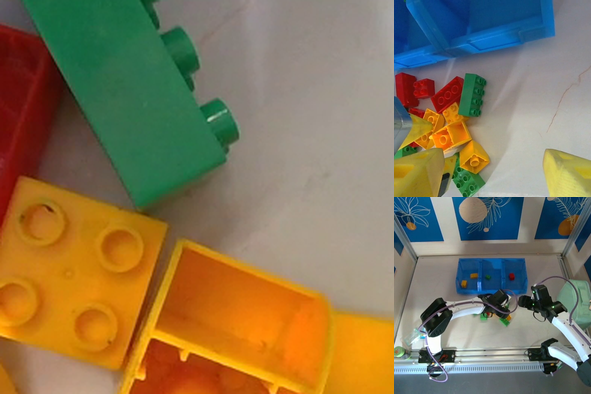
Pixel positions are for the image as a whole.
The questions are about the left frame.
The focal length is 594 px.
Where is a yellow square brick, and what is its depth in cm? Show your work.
Pixel: (71, 266)
Edge pixels: (44, 349), (94, 200)
Size in the image = sqrt((94 - 44)**2 + (349 - 200)**2) = 157 px
Physical size ~ 3.1 cm
Depth = focal length * physical size / size in the image = 594 * 3.1 / 157 = 11.7 cm
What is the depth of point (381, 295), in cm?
14.3
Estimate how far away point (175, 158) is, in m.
0.107
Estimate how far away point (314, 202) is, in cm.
14.2
